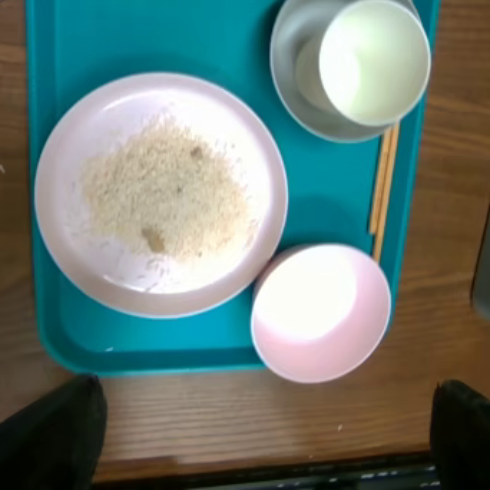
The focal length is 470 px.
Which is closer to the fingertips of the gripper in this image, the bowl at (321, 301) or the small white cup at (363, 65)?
the small white cup
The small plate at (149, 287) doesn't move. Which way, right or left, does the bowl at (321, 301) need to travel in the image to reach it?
left
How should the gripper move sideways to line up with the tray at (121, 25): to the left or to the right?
left
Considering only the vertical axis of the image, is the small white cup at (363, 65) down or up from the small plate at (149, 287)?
up
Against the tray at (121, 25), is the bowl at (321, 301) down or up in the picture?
down
